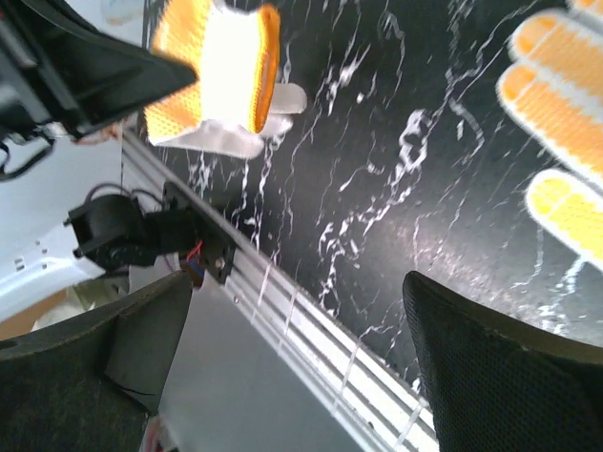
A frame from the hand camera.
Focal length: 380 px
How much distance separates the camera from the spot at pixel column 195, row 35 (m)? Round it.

0.26 m

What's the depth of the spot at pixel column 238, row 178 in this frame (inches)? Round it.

18 in

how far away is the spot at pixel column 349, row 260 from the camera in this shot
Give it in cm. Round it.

34 cm

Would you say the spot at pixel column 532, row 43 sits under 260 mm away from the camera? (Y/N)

Y

